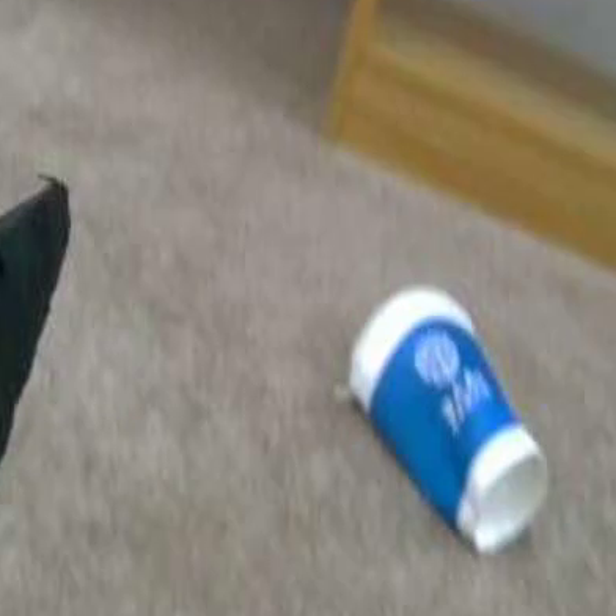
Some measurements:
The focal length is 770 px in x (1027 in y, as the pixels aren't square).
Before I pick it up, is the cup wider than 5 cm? Yes.
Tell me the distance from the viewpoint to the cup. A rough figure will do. 48 cm.
